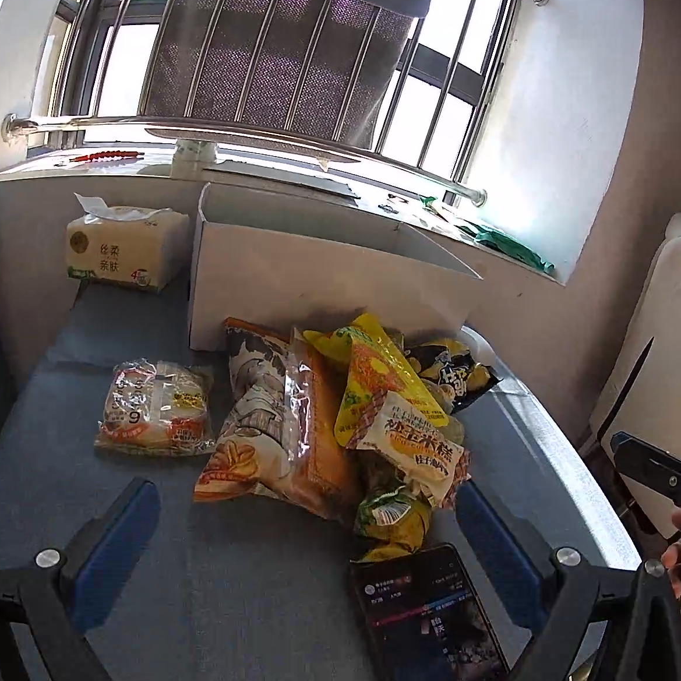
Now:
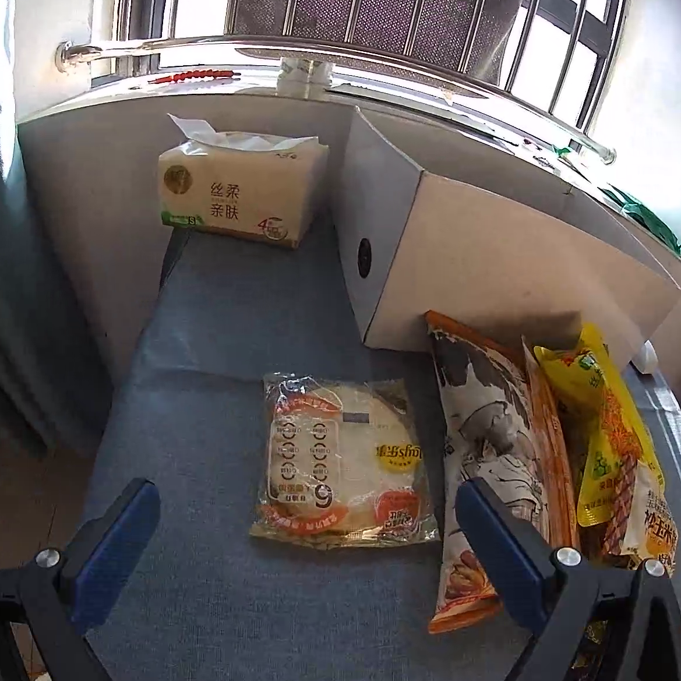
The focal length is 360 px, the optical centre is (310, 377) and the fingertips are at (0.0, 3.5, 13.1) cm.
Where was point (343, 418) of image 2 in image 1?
[155, 378]
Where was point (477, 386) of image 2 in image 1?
[245, 353]
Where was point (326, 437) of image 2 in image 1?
[142, 387]
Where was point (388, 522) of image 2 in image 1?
[176, 437]
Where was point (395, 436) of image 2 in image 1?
[190, 390]
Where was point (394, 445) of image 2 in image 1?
[187, 393]
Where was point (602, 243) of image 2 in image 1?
[375, 251]
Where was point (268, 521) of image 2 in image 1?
[102, 434]
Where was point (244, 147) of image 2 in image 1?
[123, 218]
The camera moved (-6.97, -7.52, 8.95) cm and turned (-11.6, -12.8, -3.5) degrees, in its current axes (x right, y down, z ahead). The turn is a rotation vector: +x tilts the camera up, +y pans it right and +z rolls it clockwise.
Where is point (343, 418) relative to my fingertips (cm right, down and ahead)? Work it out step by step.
Match in image 1: (155, 378)
Lens distortion: small
Corrected for the turn = (155, 378) rotated by (11.6, 12.8, 3.5) degrees = (244, 300)
Shift in y = 300 - 418 = -118 px
Pixels from centre = 300 - 377 = -77 px
Depth = (focal length * move down - pixels from centre * move ahead) / shift = (360 * (-7.52) - (-77) * 8.95) / (-118) = (-2707.2 - (-689.15)) / (-118) = -2018.05 / (-118) = 17.1 cm
Right of the camera = (x - centre x) * depth / focal length = (343 - 310) * 17.1 / 360 = 1.6 cm
Down from the camera = (y - centre y) * depth / focal length = (418 - 377) * 17.1 / 360 = 1.9 cm
From the fingertips = (right, down, depth) - fingertips = (1.6, 1.9, 17.1) - (0.0, 3.5, 13.1) = (1.6, -1.6, 4.0) cm
Would closing now pinch that exact spot? no
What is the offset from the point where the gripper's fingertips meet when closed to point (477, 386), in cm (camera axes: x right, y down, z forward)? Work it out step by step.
Match in image 1: (245, 353)
Lens distortion: too large to triangulate
Depth by eye ≈ 16.3 cm
Right of the camera ≈ 8.2 cm
Down from the camera ≈ 0.5 cm
From the fingertips = (right, down, depth) - fingertips = (8.2, 0.5, 16.3) - (0.0, 3.5, 13.1) = (8.2, -3.0, 3.2) cm
Would closing now pinch that exact spot? no
